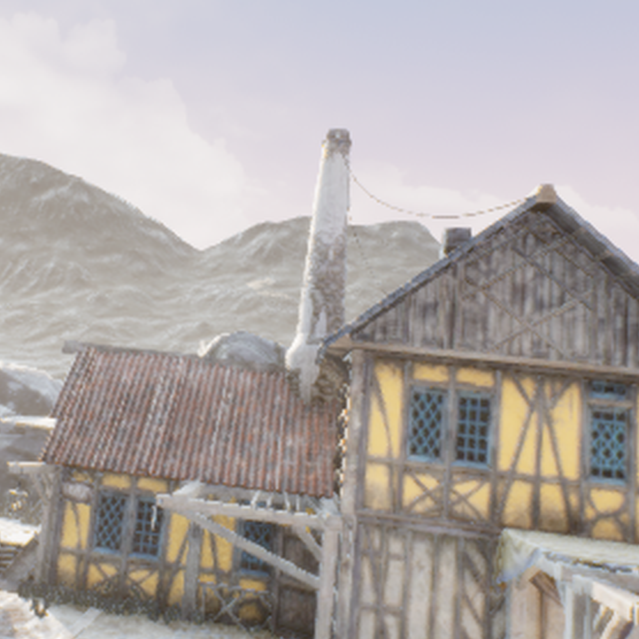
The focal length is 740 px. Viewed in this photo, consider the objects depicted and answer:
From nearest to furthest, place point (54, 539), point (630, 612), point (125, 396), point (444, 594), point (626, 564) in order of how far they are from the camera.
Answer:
point (630, 612) → point (626, 564) → point (444, 594) → point (54, 539) → point (125, 396)

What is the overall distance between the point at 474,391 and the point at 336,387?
3.75 m

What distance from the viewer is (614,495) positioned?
1376 centimetres

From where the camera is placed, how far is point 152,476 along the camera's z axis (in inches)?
634

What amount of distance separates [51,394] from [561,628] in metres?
32.1

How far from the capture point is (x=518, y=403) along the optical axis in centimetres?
1390

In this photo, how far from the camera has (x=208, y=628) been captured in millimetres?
15568

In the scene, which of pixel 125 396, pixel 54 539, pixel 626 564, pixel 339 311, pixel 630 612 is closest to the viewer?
pixel 630 612

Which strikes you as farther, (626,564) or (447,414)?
(447,414)

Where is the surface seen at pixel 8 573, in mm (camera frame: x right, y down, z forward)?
(-7253, 5941, 16356)

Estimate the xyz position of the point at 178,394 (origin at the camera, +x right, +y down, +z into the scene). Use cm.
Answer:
(-357, 188, 1796)

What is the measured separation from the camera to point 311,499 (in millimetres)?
16253

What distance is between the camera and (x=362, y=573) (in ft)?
44.1

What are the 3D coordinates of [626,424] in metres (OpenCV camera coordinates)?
(5.15, 1.80, 13.92)

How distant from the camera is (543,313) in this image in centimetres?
1387

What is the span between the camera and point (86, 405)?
17309 millimetres

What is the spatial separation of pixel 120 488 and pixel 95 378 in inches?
121

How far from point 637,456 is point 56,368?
2359 inches

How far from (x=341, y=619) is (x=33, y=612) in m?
6.42

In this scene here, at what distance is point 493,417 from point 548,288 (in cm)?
249

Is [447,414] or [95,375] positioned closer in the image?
[447,414]

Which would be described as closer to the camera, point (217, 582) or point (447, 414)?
point (447, 414)

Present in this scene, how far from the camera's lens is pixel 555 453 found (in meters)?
13.8
